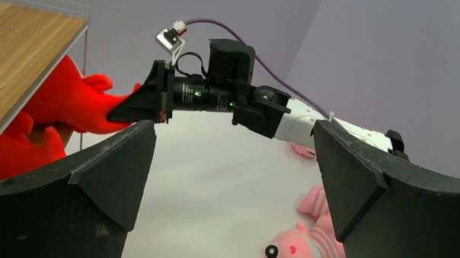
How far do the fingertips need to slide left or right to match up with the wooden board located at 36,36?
Left 0.253 metres.

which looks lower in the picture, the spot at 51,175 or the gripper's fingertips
The spot at 51,175.

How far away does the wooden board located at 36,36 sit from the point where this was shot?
0.365 metres.

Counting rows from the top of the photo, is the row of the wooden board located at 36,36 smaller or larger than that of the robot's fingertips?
Smaller.

